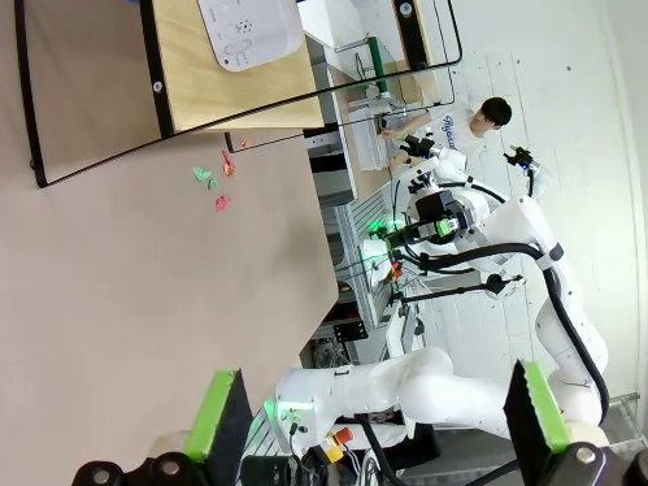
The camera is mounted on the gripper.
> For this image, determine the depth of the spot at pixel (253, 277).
0.753 meters.
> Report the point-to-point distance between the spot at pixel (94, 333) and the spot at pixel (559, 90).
3.614 meters.
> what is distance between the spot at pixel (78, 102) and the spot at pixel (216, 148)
0.285 meters.
